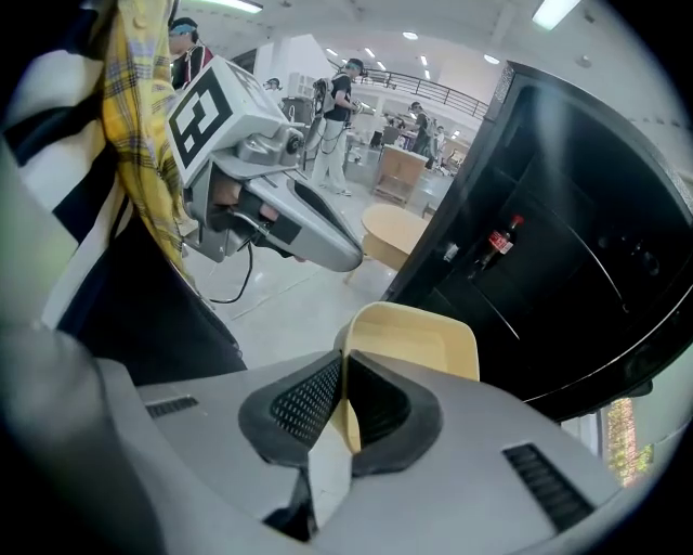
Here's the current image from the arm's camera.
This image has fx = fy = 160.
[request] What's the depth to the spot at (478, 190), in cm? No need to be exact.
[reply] 19 cm
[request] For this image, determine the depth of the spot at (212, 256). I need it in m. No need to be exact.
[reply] 0.13 m
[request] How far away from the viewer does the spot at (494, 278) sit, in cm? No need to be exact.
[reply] 32 cm
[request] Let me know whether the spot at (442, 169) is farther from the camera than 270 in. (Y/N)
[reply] N
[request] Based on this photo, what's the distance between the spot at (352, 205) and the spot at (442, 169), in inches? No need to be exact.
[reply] 114 in
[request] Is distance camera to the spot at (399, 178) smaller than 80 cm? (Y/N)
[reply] N
